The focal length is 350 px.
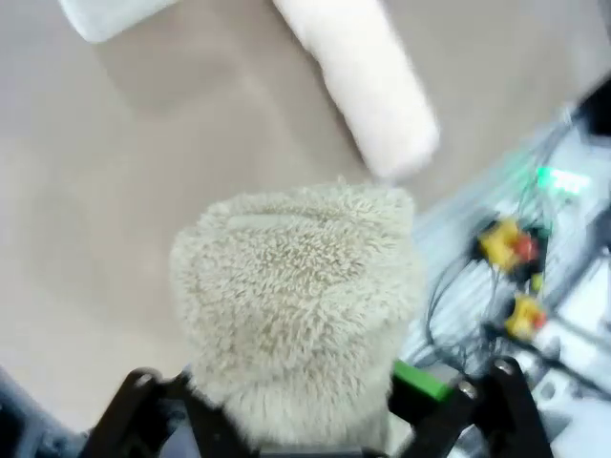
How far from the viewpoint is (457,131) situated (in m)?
0.36

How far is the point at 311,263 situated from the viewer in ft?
0.32

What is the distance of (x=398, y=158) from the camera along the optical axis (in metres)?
0.28

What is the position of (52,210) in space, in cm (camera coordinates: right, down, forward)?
(-22.4, -2.1, 25.1)

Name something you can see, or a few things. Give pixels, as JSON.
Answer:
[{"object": "tan towel", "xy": [295, 297]}]

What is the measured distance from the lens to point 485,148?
0.38 metres

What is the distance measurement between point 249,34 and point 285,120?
86 mm

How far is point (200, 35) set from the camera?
0.25 m

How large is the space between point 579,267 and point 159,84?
1.07 metres

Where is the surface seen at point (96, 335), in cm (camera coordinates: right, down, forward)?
(-20.6, 10.0, 29.3)

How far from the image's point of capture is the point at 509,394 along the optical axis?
0.279 feet

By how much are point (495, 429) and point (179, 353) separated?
12.22 inches

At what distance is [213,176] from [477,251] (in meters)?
0.53

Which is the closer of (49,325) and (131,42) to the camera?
(131,42)

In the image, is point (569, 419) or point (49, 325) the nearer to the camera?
point (49, 325)

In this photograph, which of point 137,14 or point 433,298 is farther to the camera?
point 433,298

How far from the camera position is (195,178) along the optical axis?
288 mm

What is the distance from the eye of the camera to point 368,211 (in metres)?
0.11
